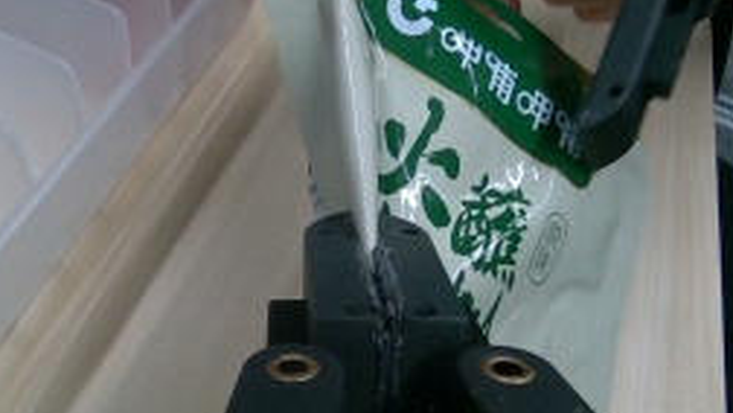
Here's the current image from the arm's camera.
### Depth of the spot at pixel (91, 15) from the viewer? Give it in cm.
17.7 cm

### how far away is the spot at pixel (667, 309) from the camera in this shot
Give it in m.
0.240 m

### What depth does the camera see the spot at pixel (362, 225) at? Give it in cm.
10.1 cm

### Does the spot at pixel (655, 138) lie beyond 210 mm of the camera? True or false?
true

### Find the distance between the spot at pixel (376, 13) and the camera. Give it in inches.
4.5 in

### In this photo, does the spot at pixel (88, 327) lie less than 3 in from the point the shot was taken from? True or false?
false

